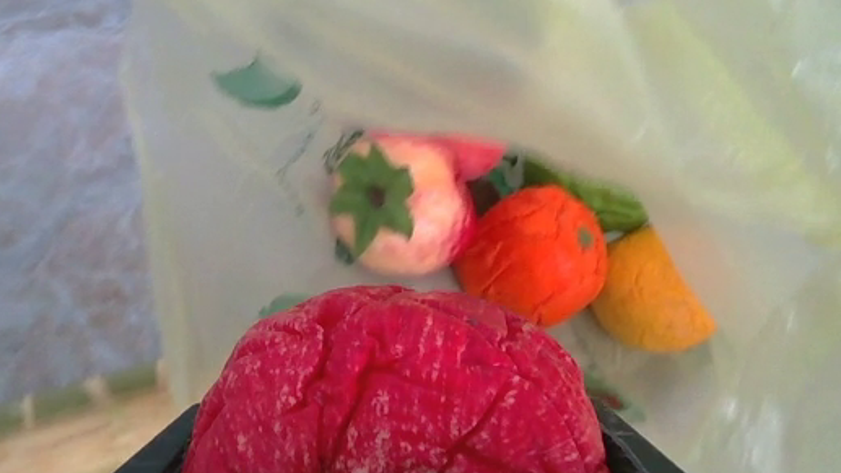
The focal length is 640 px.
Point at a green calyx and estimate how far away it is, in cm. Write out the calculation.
Position in the image: (397, 207)
Edges: (353, 154), (385, 227)
Apparent size = √((385 − 353)² + (227 − 154)²) = 80 px
Actual size ≈ 3.0 cm
Distance = focal length × actual size / apparent size = 640 × 3.0 / 80 = 24.0 cm
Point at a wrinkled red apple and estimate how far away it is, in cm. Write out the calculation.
Position in the image: (397, 451)
Edges: (189, 445), (604, 445)
Apparent size = 604 − 189 = 415 px
Actual size ≈ 4.9 cm
Distance = focal length × actual size / apparent size = 640 × 4.9 / 415 = 7.6 cm
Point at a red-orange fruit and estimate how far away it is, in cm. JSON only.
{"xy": [531, 252], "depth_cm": 25.9}
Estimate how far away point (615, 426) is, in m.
0.08
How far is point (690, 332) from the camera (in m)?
0.29
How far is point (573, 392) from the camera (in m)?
0.08
